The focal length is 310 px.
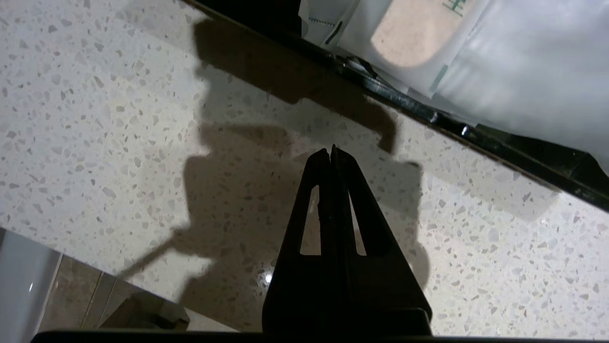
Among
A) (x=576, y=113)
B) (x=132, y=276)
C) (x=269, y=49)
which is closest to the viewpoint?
(x=576, y=113)

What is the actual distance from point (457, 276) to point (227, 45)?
0.162m

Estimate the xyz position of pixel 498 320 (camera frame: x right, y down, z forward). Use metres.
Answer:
(0.106, 0.078, 0.168)

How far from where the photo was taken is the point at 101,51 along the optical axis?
0.141m

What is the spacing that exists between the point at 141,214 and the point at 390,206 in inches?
5.00

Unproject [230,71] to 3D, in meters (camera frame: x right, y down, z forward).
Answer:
(-0.034, -0.049, 0.141)

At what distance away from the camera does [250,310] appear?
0.171 meters

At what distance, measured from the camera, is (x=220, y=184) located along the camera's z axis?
0.154 metres

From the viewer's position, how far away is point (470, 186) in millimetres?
151

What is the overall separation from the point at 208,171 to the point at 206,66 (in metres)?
0.049

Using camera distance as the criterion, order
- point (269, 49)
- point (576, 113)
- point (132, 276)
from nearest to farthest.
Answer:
point (576, 113) < point (269, 49) < point (132, 276)

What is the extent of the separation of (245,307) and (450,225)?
118 mm

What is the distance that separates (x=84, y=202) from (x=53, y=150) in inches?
1.14

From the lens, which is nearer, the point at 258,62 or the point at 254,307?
the point at 258,62

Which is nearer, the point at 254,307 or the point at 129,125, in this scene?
the point at 129,125

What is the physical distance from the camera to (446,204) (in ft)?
0.502

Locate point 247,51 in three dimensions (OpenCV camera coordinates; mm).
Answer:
(-26, -57, 139)

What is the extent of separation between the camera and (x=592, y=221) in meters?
0.153

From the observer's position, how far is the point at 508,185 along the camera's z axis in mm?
150

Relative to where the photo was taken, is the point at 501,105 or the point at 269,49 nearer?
the point at 501,105

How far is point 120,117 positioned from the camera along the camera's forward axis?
0.148 meters

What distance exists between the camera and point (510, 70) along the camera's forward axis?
100 mm

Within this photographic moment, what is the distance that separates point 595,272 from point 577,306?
2.0cm
